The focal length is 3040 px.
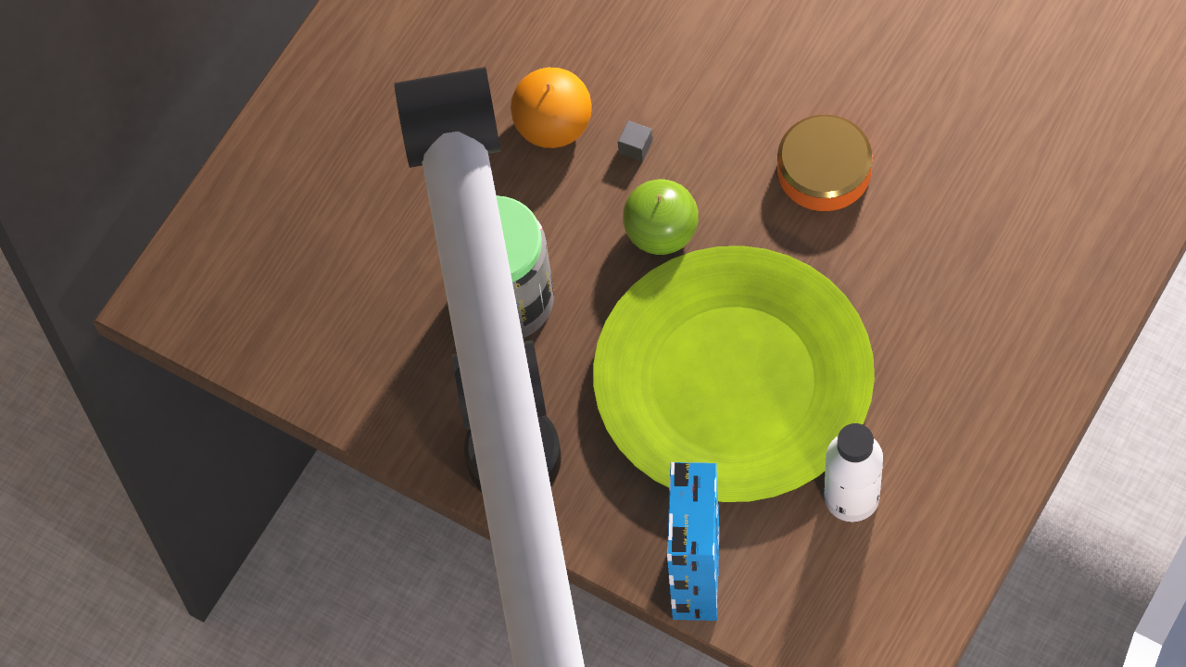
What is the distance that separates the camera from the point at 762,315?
270.2 centimetres

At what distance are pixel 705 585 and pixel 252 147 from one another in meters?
0.630

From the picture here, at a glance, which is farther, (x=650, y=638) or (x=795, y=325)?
(x=650, y=638)

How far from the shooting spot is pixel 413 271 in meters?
2.743

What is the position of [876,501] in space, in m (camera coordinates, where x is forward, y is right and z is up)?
(2.607, 0.243, -0.144)

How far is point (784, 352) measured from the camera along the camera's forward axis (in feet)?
8.811

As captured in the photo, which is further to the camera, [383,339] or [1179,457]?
[1179,457]

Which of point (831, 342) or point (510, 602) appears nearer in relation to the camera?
point (510, 602)

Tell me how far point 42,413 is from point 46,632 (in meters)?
0.278

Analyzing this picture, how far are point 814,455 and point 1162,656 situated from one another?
59.8cm

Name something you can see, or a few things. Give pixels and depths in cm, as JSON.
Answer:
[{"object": "plate", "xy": [733, 370], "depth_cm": 268.1}, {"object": "cube", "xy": [635, 141], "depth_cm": 276.0}]

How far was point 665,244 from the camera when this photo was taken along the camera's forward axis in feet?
8.844

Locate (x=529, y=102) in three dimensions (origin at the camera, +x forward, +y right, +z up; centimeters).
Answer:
(273.8, -5.7, 20.8)

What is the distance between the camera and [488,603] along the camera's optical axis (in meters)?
3.509

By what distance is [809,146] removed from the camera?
2.736m

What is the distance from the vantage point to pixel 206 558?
11.244 ft

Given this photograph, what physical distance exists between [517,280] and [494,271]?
0.429m

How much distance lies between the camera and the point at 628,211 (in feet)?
8.861
